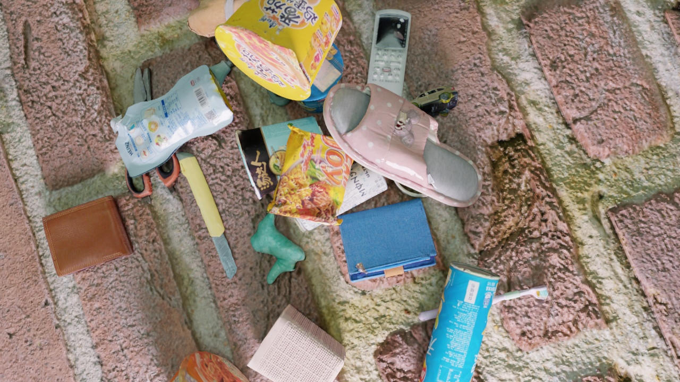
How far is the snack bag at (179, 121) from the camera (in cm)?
76.1
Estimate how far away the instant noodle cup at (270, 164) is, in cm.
72.6
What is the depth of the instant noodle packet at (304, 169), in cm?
67.1
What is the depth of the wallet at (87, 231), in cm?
77.2
